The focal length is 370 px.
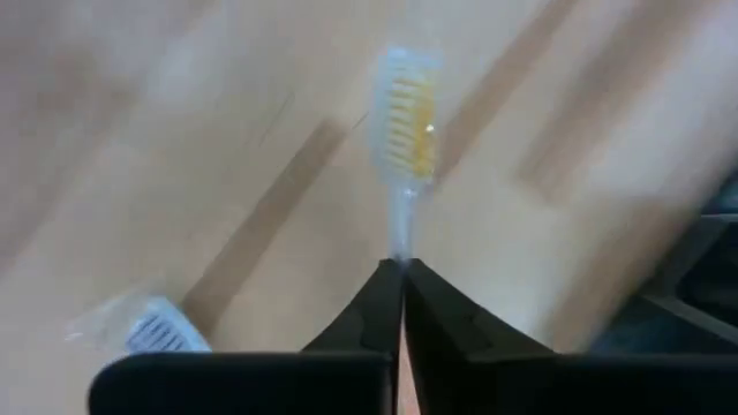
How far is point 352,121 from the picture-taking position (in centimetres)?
11.6

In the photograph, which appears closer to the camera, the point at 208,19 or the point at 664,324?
the point at 208,19

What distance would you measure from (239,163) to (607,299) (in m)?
0.155

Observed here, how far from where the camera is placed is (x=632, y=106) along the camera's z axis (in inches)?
5.50

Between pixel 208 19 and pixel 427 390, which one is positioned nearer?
pixel 427 390

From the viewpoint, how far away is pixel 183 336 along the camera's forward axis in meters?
0.109

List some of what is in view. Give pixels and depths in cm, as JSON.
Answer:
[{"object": "yellow-bristled toothbrush", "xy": [406, 127], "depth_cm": 10.7}]

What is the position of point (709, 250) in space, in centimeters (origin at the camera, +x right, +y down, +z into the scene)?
(12.9, 1.5, 14.1)

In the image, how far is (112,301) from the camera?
0.361 ft

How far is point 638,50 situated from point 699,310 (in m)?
0.097

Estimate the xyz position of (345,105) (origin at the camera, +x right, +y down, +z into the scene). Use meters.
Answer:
(-0.008, -0.032, 0.115)

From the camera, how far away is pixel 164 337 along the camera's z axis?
10.9 centimetres

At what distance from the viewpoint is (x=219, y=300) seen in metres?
0.118

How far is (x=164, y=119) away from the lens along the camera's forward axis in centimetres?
10.4

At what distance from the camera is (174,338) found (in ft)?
0.357

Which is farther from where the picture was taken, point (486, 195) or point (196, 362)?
point (486, 195)

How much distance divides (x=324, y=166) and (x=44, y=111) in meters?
0.075

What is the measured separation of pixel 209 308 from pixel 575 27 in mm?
154
